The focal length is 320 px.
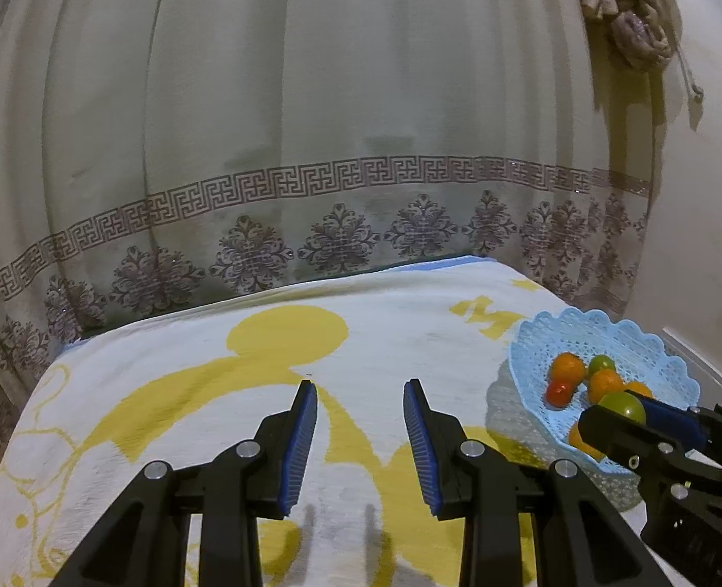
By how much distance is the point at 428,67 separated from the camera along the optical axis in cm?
43.1

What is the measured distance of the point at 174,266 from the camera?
43.8 centimetres

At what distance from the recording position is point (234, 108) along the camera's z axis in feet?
1.233

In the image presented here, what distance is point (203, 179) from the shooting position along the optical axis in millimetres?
405

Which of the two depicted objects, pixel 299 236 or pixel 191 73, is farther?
pixel 299 236

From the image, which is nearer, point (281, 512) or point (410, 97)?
point (281, 512)

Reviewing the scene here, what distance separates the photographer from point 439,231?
1.914 feet

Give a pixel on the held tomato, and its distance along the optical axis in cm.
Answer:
(622, 407), 9.9 cm

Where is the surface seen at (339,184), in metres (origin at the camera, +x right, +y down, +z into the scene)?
(-0.033, -0.172, 0.480)

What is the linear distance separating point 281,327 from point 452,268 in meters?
0.284

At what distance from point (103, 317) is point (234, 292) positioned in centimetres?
26.2

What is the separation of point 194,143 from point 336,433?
1.378 ft

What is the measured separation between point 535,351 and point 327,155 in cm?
39.2

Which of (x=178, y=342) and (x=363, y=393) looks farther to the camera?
(x=178, y=342)

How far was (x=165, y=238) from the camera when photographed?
41.0 centimetres

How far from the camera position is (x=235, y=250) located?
0.483 m

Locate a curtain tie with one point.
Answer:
(631, 24)

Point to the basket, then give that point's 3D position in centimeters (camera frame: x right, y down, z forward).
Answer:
[532, 338], at (16.9, 4.3, 27.9)

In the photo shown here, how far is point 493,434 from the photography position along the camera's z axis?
234 mm

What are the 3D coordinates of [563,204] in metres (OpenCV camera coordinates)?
(0.423, -0.190, 0.547)
